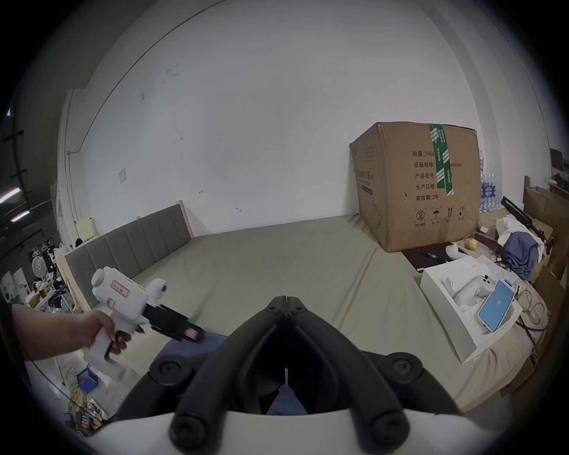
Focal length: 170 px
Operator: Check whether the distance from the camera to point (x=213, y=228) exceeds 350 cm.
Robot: no
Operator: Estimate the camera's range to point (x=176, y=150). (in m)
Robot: It's about 1.258 m away.
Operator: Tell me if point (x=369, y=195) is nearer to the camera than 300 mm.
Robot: no
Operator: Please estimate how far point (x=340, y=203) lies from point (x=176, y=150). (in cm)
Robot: roughly 150.7 cm
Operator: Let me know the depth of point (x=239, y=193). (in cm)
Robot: Maybe 128.9 cm.
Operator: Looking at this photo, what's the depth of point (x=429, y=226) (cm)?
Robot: About 50.9 cm.
